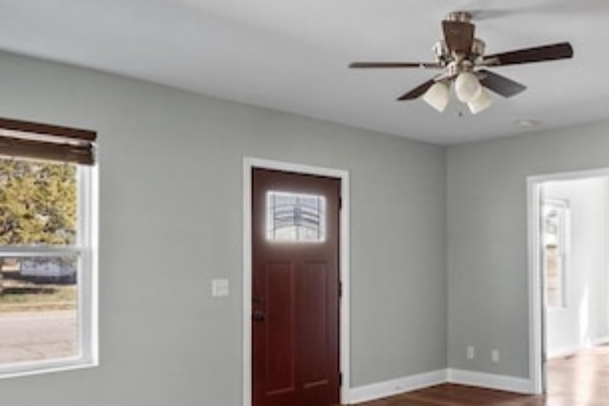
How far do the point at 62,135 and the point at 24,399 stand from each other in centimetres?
162

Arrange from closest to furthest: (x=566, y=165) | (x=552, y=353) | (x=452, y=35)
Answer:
(x=452, y=35), (x=566, y=165), (x=552, y=353)

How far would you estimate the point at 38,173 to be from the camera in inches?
162

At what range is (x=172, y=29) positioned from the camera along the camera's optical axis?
3454 millimetres

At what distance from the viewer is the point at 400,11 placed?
2.96 metres

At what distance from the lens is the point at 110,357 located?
13.6 ft

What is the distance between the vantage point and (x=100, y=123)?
4266 millimetres

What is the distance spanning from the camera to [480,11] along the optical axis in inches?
113

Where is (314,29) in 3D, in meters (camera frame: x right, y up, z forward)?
(0.08, 0.92, 3.27)

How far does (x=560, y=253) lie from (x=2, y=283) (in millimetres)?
6370

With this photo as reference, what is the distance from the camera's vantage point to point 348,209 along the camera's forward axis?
5.43 m

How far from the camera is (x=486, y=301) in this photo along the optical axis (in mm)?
5708

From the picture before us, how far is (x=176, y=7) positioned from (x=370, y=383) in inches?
145

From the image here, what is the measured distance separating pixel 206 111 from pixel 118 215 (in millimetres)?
1031

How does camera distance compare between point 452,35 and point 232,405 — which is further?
point 232,405

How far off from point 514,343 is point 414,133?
89.9 inches

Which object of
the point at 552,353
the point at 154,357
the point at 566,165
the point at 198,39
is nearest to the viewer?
the point at 198,39

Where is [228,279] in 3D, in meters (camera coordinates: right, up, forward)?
(-0.55, -0.60, 4.71)

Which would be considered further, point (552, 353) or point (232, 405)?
point (552, 353)

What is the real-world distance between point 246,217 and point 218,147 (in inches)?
22.4

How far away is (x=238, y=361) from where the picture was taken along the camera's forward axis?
15.4ft

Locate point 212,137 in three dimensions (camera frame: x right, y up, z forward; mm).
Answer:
(-645, 481, 4739)

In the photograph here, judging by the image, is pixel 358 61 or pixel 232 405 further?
pixel 232 405
